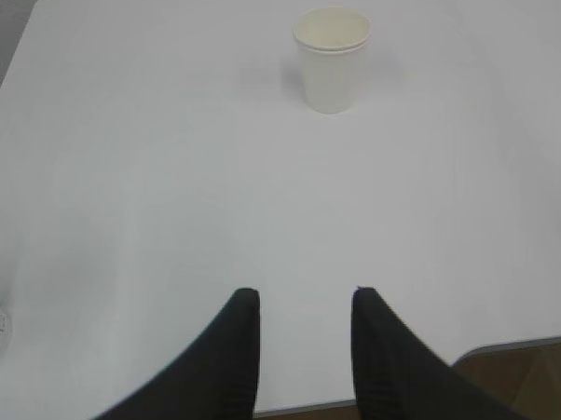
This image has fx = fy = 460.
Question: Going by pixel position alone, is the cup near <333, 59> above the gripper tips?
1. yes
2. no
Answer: 1

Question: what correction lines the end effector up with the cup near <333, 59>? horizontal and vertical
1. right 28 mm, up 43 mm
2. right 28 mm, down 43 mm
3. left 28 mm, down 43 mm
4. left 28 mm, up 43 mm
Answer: 1

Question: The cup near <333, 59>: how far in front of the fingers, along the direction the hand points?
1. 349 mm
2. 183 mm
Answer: 1

